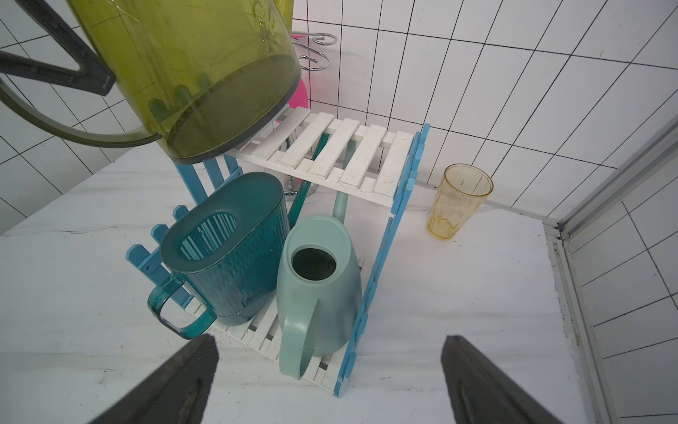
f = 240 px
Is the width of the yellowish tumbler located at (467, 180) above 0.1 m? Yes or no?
No

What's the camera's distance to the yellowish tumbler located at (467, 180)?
0.465 m

